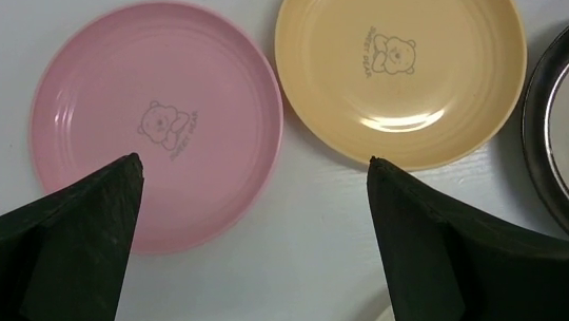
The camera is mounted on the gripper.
The Euclidean distance from the gripper fingertips to the pale yellow-orange plate at pixel <401, 45> is 24.2 centimeters.
Lining my fingers up with the pink plate at pixel <160, 80> takes a sideways move of 8.9 centimeters to the left.
In the gripper's forward direction, the gap from the tips to the pink plate at pixel <160, 80> measures 16.4 centimeters.
